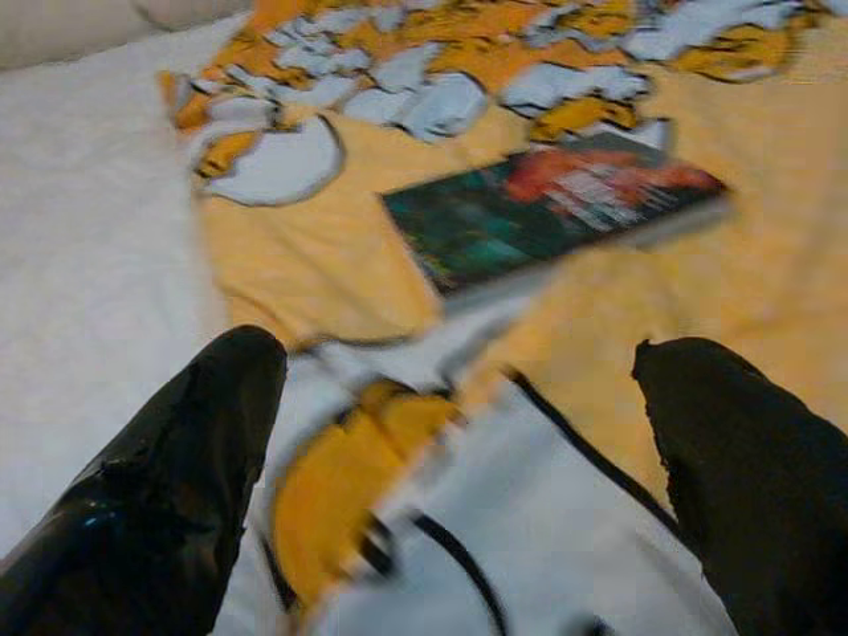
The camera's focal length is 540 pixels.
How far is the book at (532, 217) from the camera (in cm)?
34.2
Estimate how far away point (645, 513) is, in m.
0.21
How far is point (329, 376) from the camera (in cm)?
25.9
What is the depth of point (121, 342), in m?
0.38
